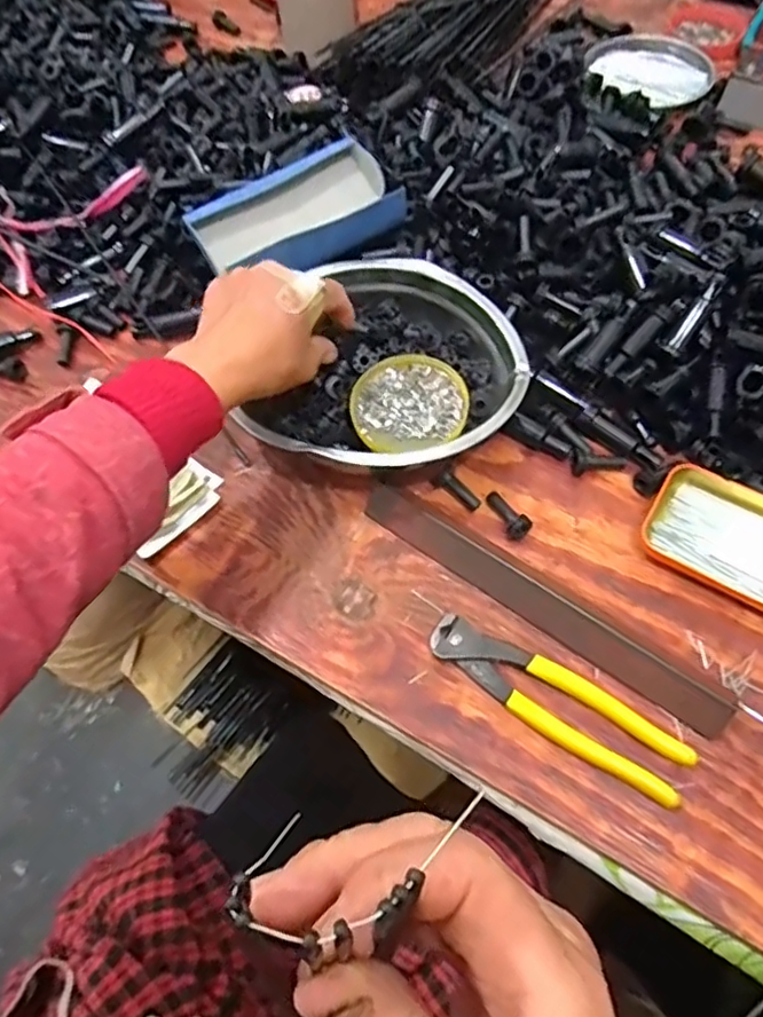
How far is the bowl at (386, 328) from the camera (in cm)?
51.1
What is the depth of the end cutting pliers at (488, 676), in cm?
41.8
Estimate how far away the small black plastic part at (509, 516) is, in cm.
48.5
